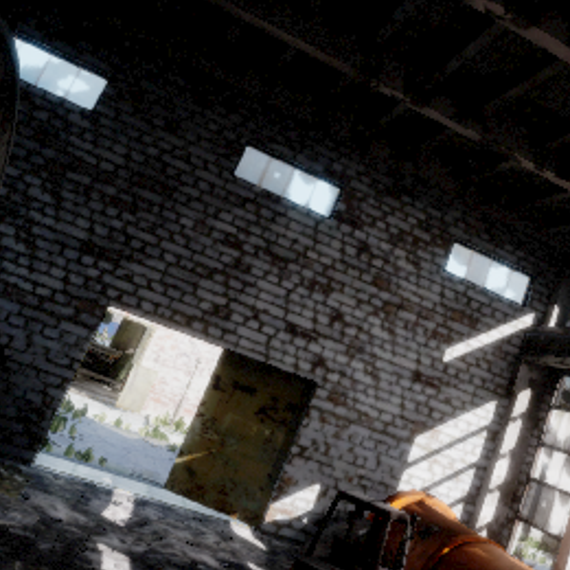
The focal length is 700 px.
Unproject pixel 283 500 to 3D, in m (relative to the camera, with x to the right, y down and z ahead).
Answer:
(0.16, 5.40, 18.59)

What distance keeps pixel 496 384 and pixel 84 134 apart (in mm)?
12765

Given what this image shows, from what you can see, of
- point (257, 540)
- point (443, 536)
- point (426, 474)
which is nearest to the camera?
point (443, 536)

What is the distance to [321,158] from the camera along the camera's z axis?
1911 cm

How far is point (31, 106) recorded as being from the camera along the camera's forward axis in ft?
58.9

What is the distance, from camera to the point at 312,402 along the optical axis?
61.7ft

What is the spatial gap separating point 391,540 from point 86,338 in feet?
27.8

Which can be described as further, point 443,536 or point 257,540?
point 257,540

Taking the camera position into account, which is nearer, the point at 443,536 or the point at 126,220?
the point at 443,536

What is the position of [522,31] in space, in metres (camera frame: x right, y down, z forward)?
(3.80, -4.06, 10.45)

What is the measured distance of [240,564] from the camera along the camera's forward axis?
15.2 meters

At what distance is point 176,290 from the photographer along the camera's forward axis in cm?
1834

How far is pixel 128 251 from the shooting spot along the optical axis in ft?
59.7

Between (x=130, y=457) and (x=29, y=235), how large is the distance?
389 inches

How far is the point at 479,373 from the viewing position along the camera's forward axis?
19662 millimetres

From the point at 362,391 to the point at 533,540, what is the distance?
83.9 feet

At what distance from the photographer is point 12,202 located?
1782 cm

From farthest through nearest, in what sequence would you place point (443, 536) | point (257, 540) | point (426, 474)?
point (426, 474), point (257, 540), point (443, 536)

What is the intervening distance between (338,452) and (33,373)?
24.6ft

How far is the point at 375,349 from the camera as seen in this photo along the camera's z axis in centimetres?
1916

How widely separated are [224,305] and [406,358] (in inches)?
201

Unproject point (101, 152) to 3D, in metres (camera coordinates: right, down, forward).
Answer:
(-4.25, -3.31, 18.19)
